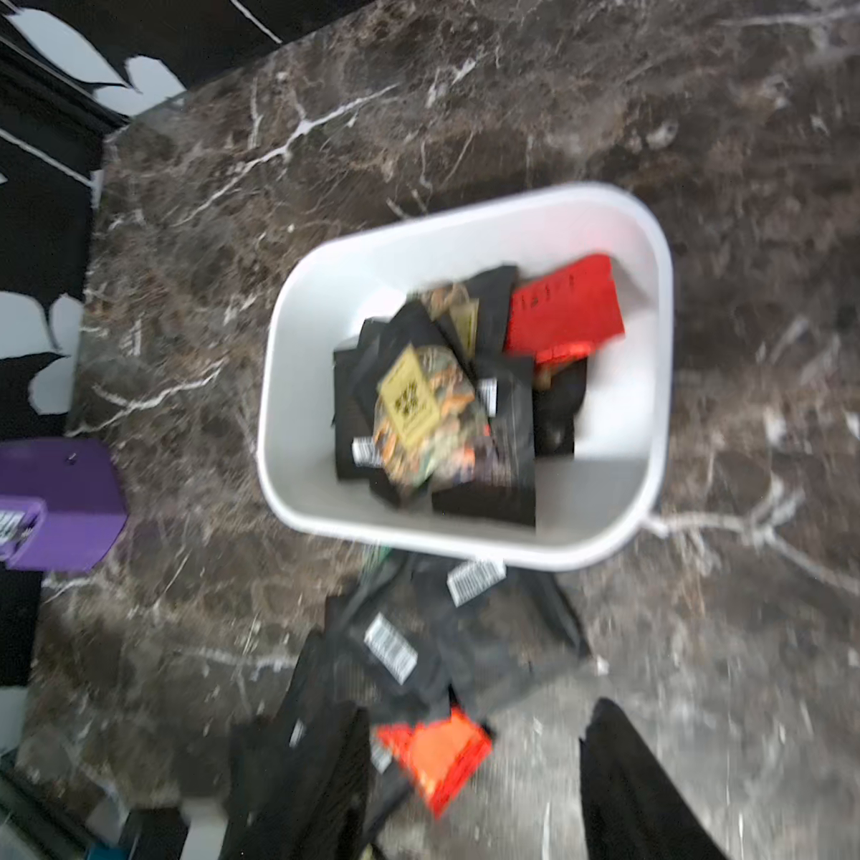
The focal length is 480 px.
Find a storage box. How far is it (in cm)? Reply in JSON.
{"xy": [353, 282], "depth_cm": 32.1}
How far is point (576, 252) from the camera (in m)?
0.263
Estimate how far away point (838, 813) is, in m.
0.207
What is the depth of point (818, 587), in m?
0.218
